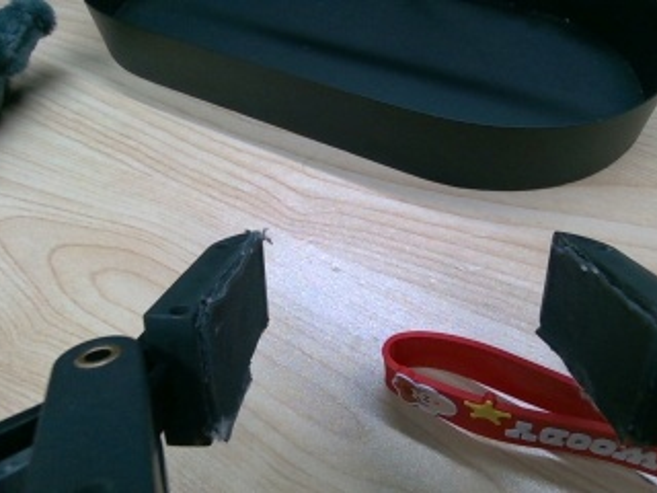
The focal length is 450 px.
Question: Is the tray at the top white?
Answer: No, it's black.

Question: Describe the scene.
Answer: A dark gripper's two jaws are open above a light wood-grain surface. A red rubbery band with raised decorations lies near the right jaw, and a black tray with rounded ends sits behind. Part of something fuzzy and blue-grey shows at the upper left edge.

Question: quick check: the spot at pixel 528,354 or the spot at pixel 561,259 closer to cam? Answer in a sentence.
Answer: That's the spot at pixel 561,259.

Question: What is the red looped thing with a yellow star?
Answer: A rubbery strap or wristband.

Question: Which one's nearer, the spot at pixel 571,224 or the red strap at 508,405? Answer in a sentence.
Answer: The red strap at 508,405 is the nearer one.

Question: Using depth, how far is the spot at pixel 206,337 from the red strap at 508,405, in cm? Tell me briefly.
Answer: About 7.2 centimeters, straight-line.

